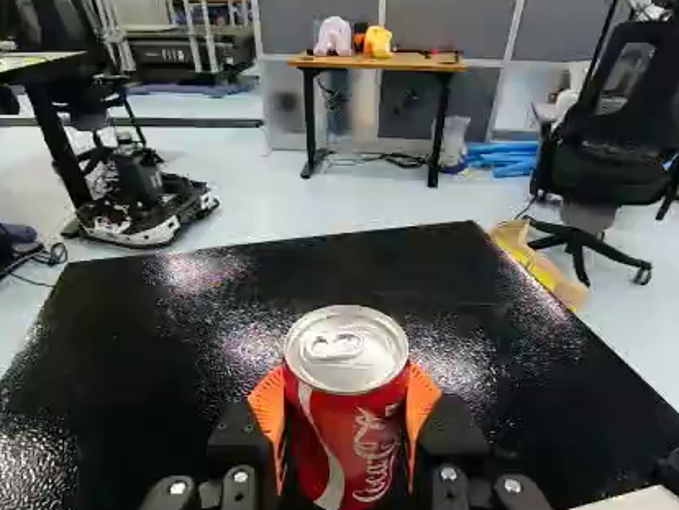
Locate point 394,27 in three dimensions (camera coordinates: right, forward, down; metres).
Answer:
(0.347, 2.701, -1.407)

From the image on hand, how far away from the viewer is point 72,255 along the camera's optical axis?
194.1 cm

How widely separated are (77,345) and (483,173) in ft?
9.427

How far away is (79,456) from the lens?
224mm

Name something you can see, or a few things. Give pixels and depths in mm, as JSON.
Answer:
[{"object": "orange-topped table", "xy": [379, 63], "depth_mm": 2319}, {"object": "black office chair", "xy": [638, 110], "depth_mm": 1437}, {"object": "red drink can", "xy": [351, 414], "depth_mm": 152}]

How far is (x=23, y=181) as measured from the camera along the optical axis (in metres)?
2.780

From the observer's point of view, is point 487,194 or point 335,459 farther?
point 487,194

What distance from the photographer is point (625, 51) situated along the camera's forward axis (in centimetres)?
148.2

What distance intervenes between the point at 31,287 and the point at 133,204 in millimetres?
588

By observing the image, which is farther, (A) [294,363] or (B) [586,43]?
(B) [586,43]

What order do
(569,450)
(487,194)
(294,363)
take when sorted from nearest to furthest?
(294,363) → (569,450) → (487,194)

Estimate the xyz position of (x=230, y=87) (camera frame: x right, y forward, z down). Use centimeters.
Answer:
(-134.6, 524.5, -203.1)

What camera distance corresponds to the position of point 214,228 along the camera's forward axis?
2.171 metres

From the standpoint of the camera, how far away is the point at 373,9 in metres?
2.665

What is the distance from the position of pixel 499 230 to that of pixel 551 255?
0.470 m

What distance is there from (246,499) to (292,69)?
10.465ft

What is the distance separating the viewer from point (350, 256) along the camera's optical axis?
0.425 meters

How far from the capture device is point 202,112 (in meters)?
4.323
